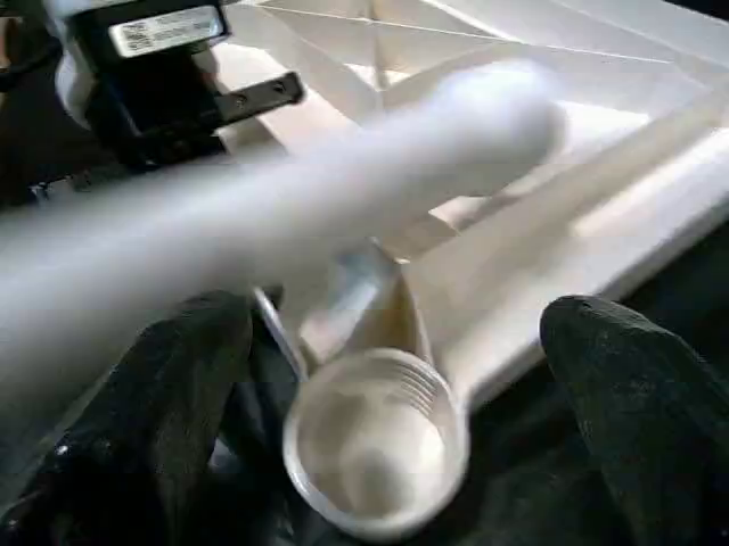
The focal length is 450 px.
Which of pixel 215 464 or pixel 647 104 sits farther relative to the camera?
pixel 647 104

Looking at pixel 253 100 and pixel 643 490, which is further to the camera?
pixel 253 100

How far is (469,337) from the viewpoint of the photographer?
0.204 m

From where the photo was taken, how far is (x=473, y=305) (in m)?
0.216

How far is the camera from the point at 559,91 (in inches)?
14.05

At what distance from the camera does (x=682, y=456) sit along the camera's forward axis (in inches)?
2.41

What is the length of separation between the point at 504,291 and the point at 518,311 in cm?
1.3

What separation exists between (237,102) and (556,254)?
0.612ft

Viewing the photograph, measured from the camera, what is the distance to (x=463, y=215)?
260 mm

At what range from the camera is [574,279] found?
223mm

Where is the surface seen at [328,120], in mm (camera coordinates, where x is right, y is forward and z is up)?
(-26, 323, 113)

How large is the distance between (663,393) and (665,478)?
1.3 centimetres

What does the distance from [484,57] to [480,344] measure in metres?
0.251

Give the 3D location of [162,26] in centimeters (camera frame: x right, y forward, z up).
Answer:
(-8.8, 19.5, 10.9)

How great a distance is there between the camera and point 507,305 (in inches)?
8.45

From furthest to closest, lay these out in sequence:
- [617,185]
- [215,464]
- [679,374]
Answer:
1. [617,185]
2. [215,464]
3. [679,374]

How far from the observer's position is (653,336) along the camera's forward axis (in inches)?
2.80

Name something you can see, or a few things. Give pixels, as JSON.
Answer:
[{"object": "empty corner socket", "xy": [376, 449]}]
